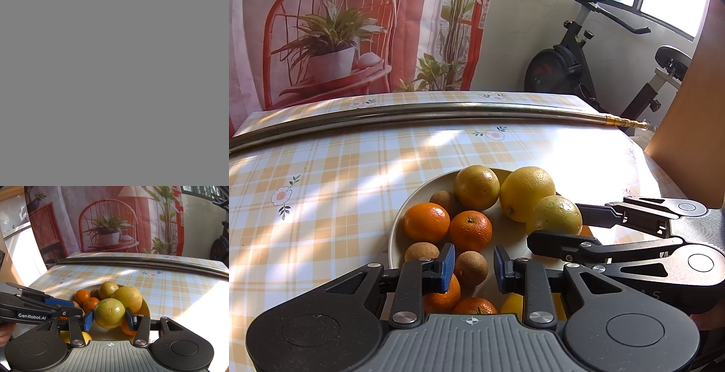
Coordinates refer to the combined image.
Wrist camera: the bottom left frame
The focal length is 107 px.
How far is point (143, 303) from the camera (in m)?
0.19
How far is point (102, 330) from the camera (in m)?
0.19
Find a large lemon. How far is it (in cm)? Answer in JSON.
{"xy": [127, 299], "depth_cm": 18.1}
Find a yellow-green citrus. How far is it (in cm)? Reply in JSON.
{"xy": [109, 313], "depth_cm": 12.2}
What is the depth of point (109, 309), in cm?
12.4
